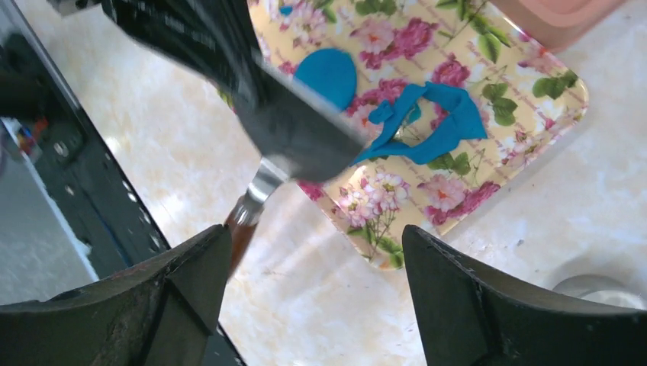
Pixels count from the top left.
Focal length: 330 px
Cropping slivers off the image's upper edge, which object is lost sooner, the round blue dumpling wrapper or the metal scraper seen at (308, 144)? The round blue dumpling wrapper
Suppose a radar at the camera lens pinged once. Would the echo off the round blue dumpling wrapper arrive after the echo off the metal scraper? Yes
